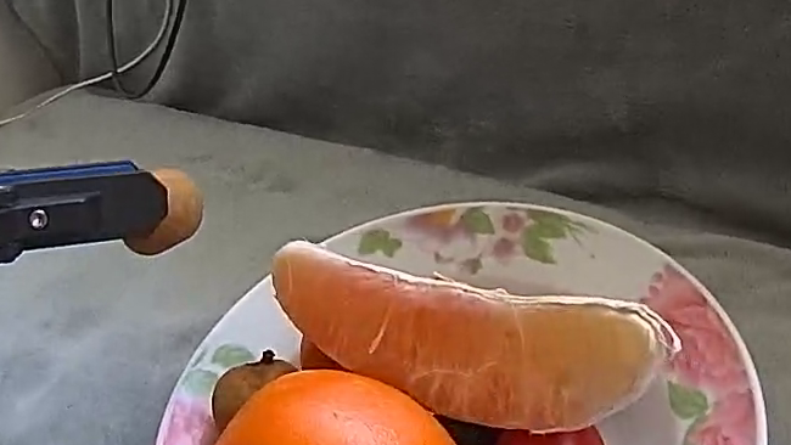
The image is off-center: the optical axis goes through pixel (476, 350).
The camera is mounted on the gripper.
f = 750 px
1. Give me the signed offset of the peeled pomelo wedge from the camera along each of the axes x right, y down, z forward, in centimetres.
(-0.4, 0.9, 18.9)
